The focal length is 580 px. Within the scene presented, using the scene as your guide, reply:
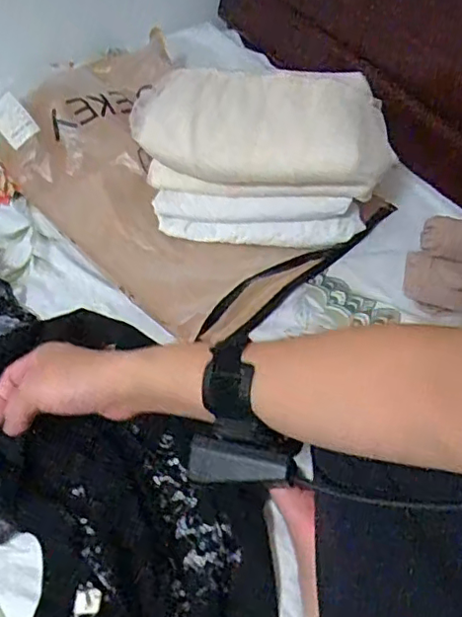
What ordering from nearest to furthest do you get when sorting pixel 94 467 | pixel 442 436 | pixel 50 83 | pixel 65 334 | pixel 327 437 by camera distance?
pixel 442 436, pixel 327 437, pixel 94 467, pixel 65 334, pixel 50 83

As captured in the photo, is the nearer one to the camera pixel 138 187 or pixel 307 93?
pixel 307 93

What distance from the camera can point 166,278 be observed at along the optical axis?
607mm

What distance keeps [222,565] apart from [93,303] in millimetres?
293

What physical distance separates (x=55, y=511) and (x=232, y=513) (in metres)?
0.142

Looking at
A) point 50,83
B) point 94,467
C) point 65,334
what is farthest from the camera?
point 50,83

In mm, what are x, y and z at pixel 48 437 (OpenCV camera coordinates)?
(-154, 109, 494)

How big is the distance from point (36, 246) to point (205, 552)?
0.385 m

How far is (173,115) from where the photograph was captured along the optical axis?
2.039 feet

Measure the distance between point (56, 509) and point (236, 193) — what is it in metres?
0.363

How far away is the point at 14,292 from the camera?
0.604m

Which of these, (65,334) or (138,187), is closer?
(65,334)

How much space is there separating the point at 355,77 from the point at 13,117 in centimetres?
39.6

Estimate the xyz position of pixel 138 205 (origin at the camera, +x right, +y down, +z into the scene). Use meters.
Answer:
(-0.109, -0.122, 0.684)

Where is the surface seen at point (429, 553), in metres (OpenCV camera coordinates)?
(0.139, 0.171, 0.400)

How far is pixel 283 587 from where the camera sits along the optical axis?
0.461 m

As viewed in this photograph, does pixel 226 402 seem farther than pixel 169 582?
No

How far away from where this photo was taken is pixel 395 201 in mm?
707

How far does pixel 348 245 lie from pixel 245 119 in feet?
0.588

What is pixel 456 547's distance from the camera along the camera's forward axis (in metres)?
0.394

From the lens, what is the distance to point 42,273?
0.636 meters

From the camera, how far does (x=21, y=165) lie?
0.686 meters

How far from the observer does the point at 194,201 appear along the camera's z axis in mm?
649
